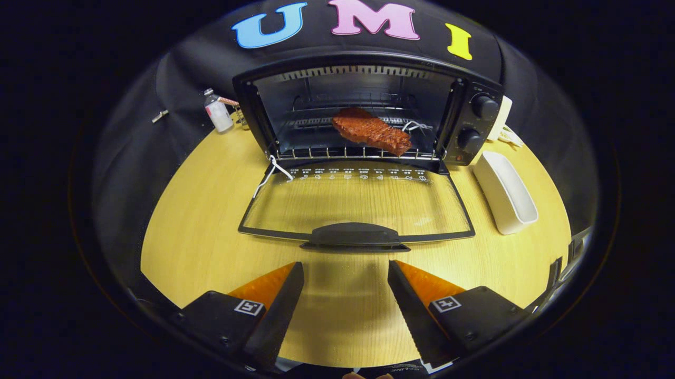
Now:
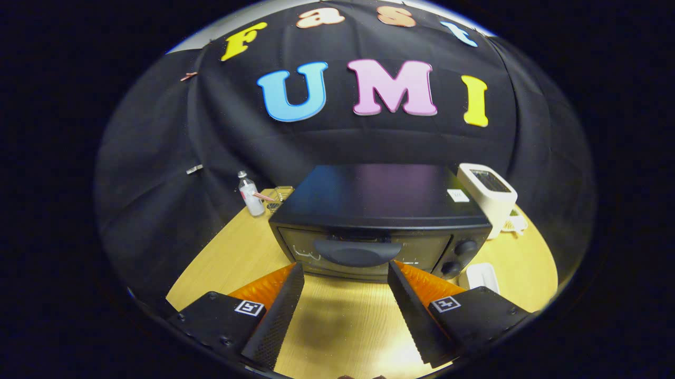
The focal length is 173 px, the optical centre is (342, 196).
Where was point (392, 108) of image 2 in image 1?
[373, 31]
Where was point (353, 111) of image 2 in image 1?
[331, 32]
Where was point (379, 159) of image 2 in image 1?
hidden
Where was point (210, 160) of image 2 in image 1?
[176, 103]
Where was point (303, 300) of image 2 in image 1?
[278, 203]
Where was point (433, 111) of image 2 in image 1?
[416, 38]
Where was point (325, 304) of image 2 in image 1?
[310, 202]
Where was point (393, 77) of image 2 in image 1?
[375, 10]
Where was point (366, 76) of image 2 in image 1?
[347, 8]
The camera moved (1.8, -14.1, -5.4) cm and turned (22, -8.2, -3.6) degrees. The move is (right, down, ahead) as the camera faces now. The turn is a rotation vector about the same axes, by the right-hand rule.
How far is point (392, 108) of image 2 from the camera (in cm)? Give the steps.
Match in image 1: (373, 31)
Lens distortion: too large to triangulate
Depth ≈ 60.8 cm
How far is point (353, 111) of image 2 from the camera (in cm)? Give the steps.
Match in image 1: (331, 32)
Lens distortion: too large to triangulate
Depth ≈ 63.2 cm
